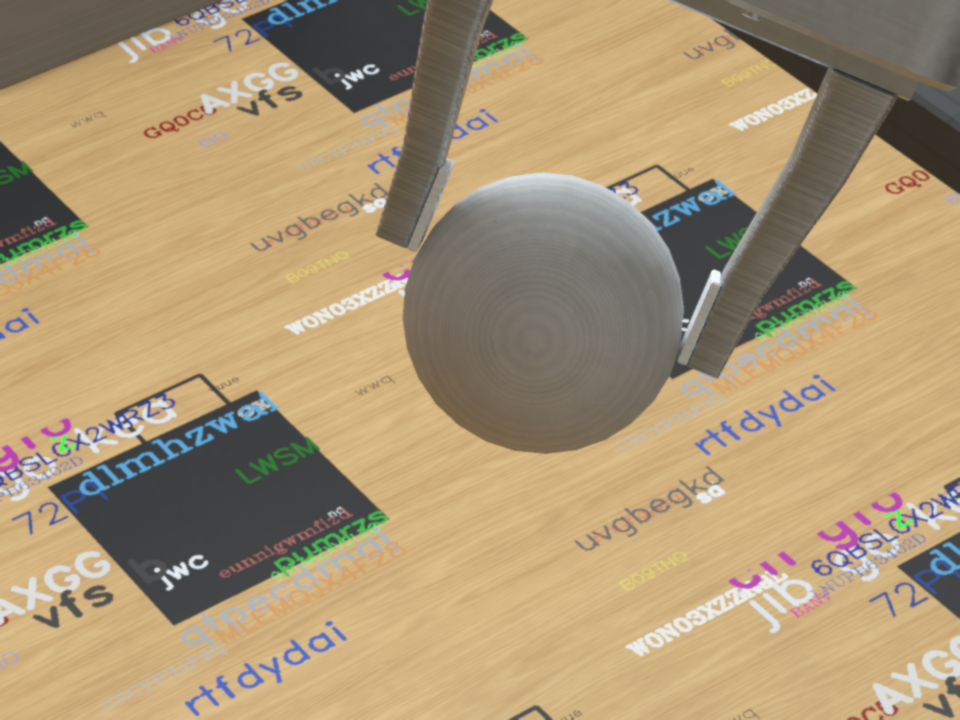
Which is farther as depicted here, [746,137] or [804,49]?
[746,137]

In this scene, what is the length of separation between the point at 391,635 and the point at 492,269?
1273 mm

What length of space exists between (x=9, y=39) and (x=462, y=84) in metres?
1.74

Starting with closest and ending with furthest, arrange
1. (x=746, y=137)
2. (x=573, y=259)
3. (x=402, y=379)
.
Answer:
(x=573, y=259)
(x=402, y=379)
(x=746, y=137)

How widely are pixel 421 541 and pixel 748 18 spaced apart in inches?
52.52

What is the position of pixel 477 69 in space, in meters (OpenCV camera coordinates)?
(-0.002, -0.224, 2.459)

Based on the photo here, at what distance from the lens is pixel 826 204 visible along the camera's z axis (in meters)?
0.74

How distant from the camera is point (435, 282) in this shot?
74.0 centimetres

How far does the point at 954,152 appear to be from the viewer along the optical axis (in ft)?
3.70

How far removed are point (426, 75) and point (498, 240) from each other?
43 mm

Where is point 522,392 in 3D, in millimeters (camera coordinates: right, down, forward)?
(10, 7, 733)

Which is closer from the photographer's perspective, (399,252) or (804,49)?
(804,49)

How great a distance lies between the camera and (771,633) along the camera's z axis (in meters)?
1.98

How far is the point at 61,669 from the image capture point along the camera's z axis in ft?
6.48

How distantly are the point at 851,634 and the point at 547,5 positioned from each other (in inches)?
28.82

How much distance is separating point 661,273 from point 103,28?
1789mm

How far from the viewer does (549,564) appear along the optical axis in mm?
2031

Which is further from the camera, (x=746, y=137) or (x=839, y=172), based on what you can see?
(x=746, y=137)

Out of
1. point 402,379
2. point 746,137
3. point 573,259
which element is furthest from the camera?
point 746,137

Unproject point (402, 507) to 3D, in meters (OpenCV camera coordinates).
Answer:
(-0.050, 0.096, 2.078)

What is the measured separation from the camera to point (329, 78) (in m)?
2.46

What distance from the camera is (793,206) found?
0.74 m

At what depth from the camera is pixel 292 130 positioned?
240.6 centimetres
